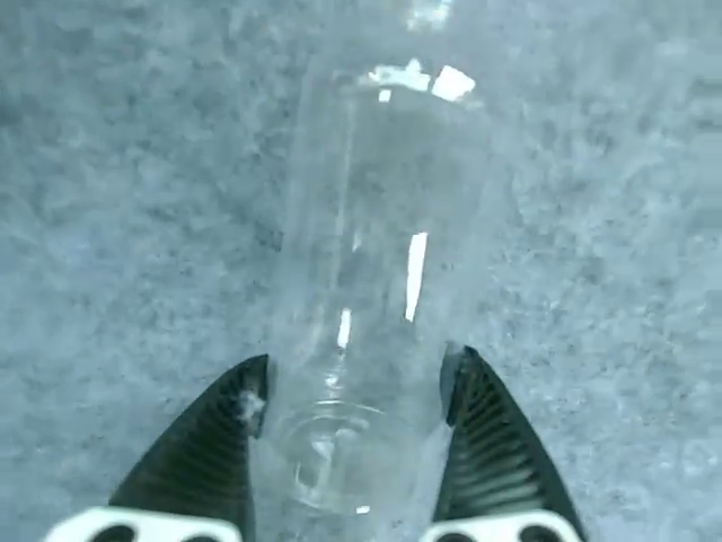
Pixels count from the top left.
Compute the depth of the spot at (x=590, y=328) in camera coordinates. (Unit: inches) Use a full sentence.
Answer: The camera sees the spot at (x=590, y=328) at a depth of 5.5 inches.
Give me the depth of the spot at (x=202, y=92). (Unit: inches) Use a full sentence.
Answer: The picture puts the spot at (x=202, y=92) at a depth of 4.7 inches.
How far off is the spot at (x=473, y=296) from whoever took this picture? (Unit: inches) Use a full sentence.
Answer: The distance from the camera to the spot at (x=473, y=296) comes out to 5.3 inches.
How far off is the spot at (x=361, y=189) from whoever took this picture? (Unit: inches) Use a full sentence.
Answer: The camera is separated from the spot at (x=361, y=189) by 4.9 inches.
